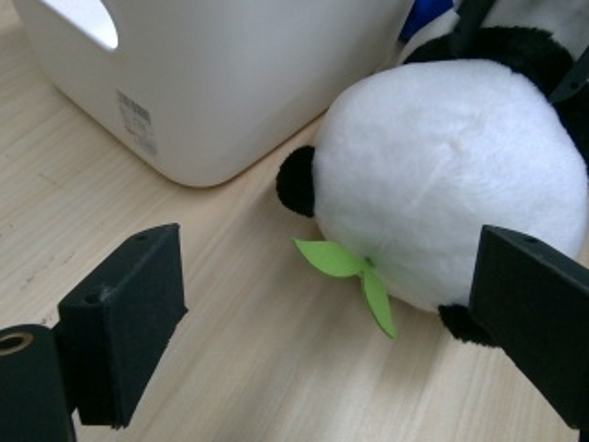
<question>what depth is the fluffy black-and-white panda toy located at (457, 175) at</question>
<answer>Approximately 16.4 cm.</answer>
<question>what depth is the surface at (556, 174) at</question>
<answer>Approximately 16.9 cm.</answer>
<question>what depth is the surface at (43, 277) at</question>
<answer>Approximately 20.8 cm.</answer>
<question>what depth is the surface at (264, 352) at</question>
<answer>Approximately 20.7 cm.</answer>
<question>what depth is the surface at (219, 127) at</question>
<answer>Approximately 20.9 cm.</answer>
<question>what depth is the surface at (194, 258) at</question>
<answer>Approximately 22.9 cm.</answer>
